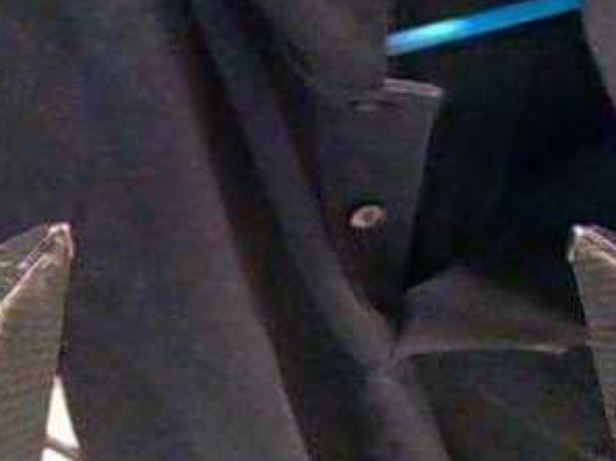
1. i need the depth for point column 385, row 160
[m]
Depth: 0.223 metres.
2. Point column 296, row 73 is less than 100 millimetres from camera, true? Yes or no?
No.
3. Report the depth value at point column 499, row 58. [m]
It's 0.260 metres away.
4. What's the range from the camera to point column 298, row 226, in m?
0.235 metres or so.
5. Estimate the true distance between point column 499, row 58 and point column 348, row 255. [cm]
The distance is about 7.7 centimetres.
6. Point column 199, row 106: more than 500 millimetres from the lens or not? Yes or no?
No.
